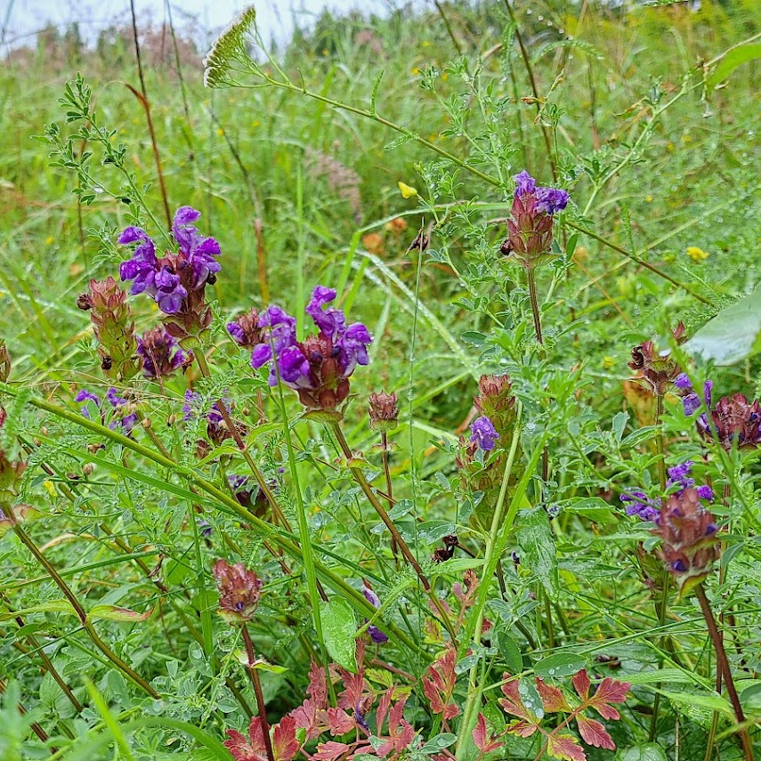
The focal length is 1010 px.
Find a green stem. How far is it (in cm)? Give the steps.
Pixel: (77, 607)
Edge pixels: (2, 505), (150, 696)
Apparent span = √((150 − 2)² + (696 − 505)²) = 242 px
Physical span ≈ 5.0 cm
Distance from the camera = focal length × physical span ÷ apparent span = 1010 × 5.0 ÷ 242 = 20.9 cm
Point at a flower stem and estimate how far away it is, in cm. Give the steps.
Pixel: (392, 531)
Edge pixels: (333, 424), (457, 648)
Apparent span = √((457 − 333)² + (648 − 424)²) = 256 px
Physical span ≈ 5.4 cm
Distance from the camera = focal length × physical span ÷ apparent span = 1010 × 5.4 ÷ 256 = 21.3 cm
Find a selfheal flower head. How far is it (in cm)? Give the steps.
Pixel: (174, 272)
Edge pixels: (174, 215), (193, 334)
Apparent span = √((193 − 174)² + (334 − 215)²) = 121 px
Physical span ≈ 2.7 cm
Distance from the camera = focal length × physical span ÷ apparent span = 1010 × 2.7 ÷ 121 = 22.5 cm
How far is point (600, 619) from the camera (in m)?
0.237
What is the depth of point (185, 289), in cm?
23.0
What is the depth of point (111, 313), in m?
0.241
